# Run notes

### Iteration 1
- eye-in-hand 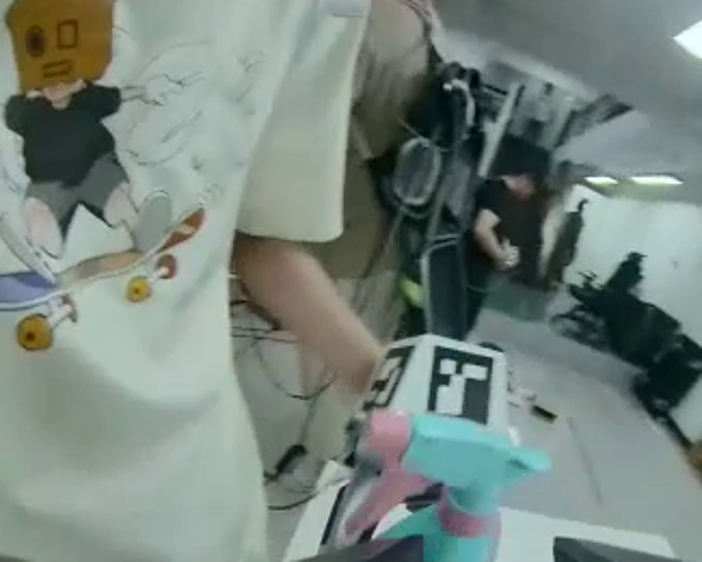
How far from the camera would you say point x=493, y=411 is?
0.20 m
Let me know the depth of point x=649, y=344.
2.74 m
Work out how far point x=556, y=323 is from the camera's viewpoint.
3.45 m

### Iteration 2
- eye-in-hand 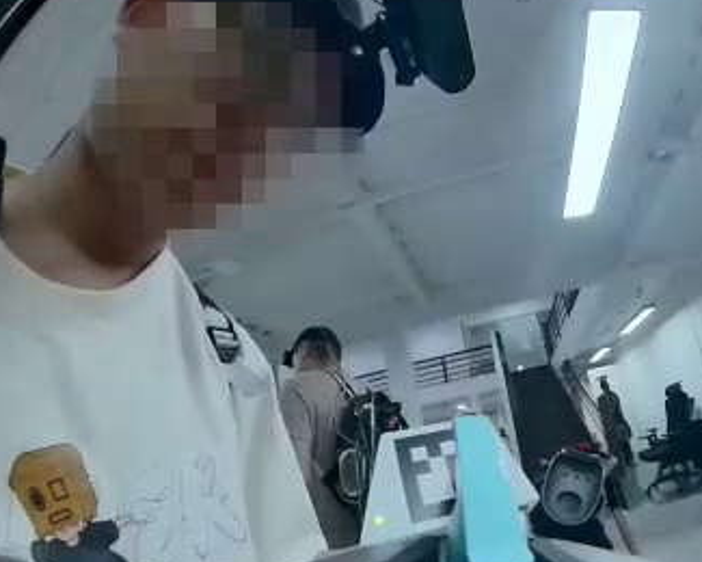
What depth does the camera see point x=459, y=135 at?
1.91 m
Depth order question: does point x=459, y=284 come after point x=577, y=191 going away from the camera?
yes
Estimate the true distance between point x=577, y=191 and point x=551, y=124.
0.48 m
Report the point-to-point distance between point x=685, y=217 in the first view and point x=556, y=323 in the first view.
2.39 m
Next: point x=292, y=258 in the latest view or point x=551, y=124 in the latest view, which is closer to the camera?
point x=551, y=124 in the latest view

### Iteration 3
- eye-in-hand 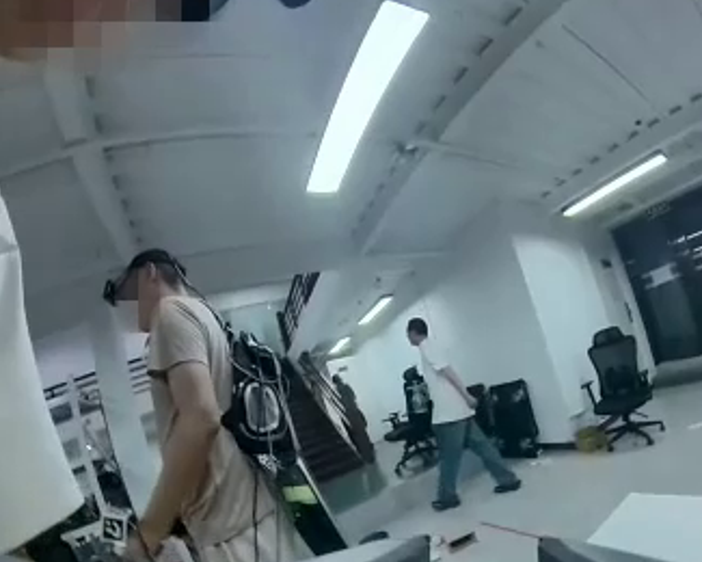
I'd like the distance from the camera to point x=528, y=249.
3.37 m
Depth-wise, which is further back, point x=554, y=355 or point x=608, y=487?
point x=554, y=355
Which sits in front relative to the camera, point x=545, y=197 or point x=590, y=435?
point x=590, y=435
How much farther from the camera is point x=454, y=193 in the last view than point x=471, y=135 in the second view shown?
1.48 m
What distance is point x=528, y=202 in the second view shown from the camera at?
2.32 m
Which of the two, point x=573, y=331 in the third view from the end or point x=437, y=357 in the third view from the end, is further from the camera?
point x=573, y=331 in the third view from the end
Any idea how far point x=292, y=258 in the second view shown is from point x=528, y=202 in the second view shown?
1.91 m
